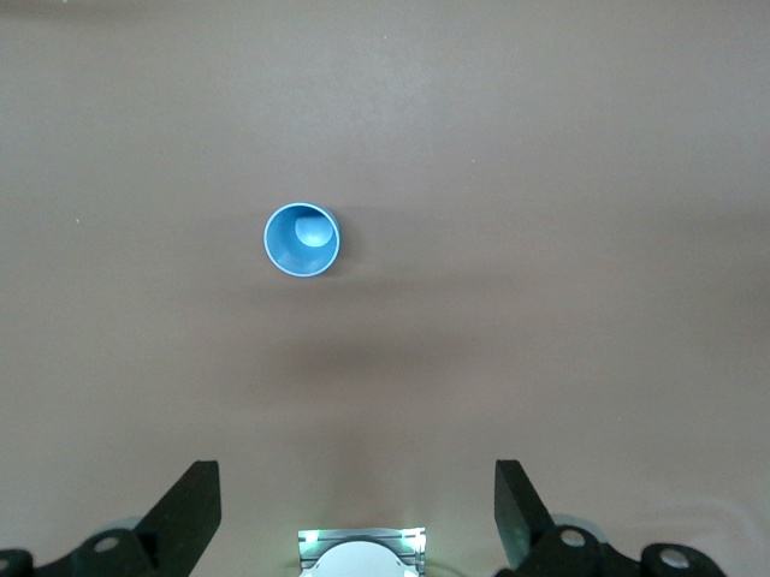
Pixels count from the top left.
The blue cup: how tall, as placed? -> About 84 millimeters.
